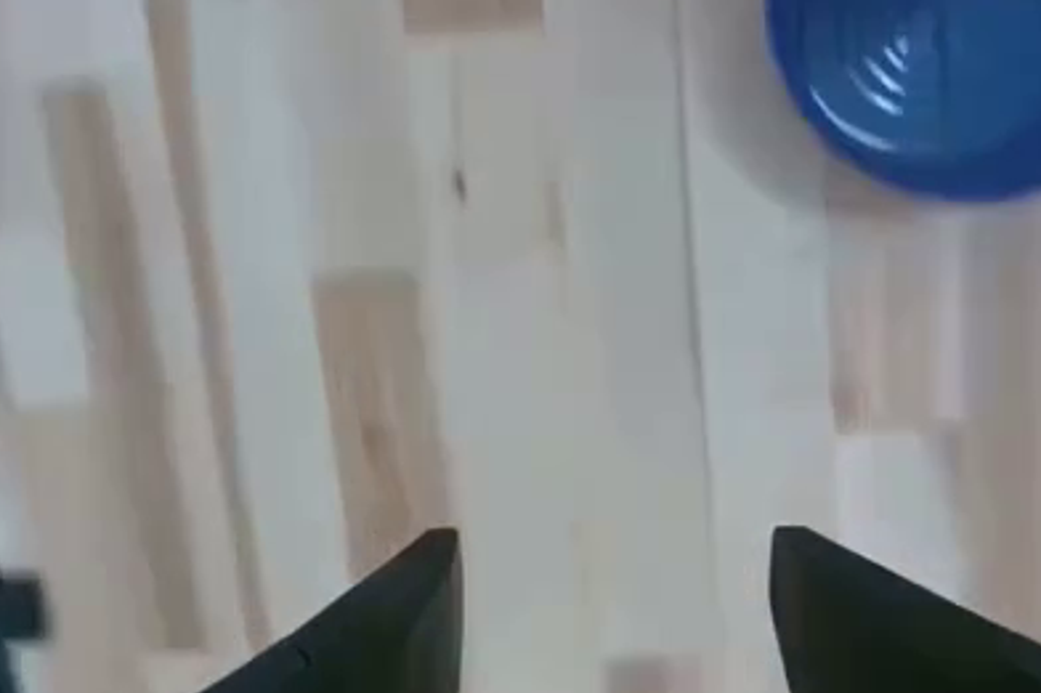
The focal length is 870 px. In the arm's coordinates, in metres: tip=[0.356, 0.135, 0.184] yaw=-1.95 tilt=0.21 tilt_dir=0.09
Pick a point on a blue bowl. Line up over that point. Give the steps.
Blue bowl: pixel (983, 43)
Where the gripper would land: (619, 368)
Error right in the image ≈ 0.111 m
Error up in the image ≈ 0.103 m
Image right, in the arm's axes = (cos(yaw), sin(yaw)) = (cos(-1.95), sin(-1.95)) = (-0.370, -0.929)
Image up, in the arm's axes = (-sin(yaw), cos(yaw)) = (0.929, -0.370)
Move = error right * image right + error up * image up = 0.111 * (-0.370, -0.929) + 0.103 * (0.929, -0.370) = (0.055, -0.141) m
Target = tip + move = (0.356, 0.135) + (0.055, -0.141) = (0.411, -0.006) m
Length of the move = sqrt(0.055^2 + (-0.141)^2) = 0.151 m
Lined up already (within 0.02 m)? 0.151 >= 0.02, so no
